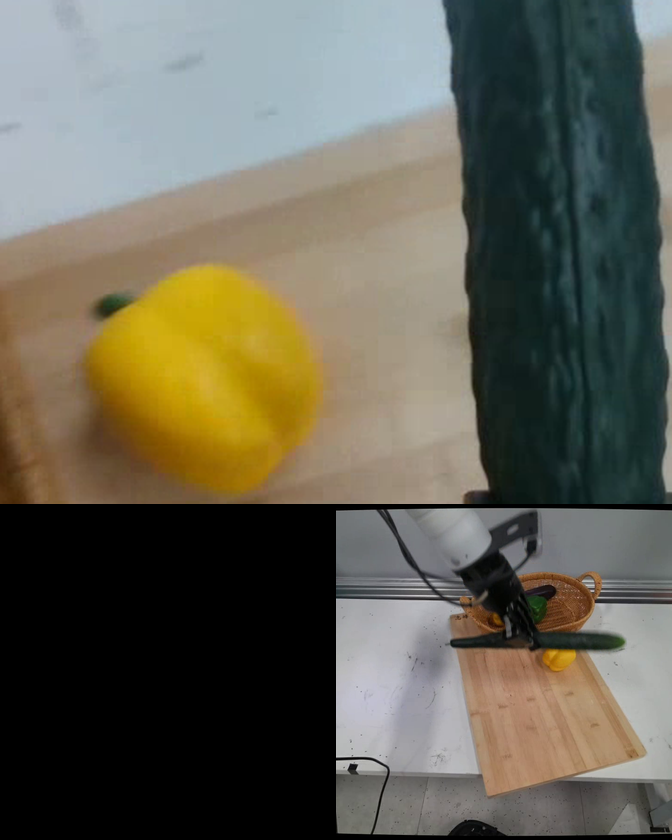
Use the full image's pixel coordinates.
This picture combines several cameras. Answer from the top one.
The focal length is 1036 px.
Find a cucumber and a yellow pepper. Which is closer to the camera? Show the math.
Cucumber: pixel (566, 295), depth ≈ 15.4 cm
Yellow pepper: pixel (205, 398), depth ≈ 35.3 cm
Comparison: 15.4 < 35.3
Closer: cucumber
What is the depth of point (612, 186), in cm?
15.6
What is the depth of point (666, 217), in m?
0.427
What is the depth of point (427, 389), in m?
0.412
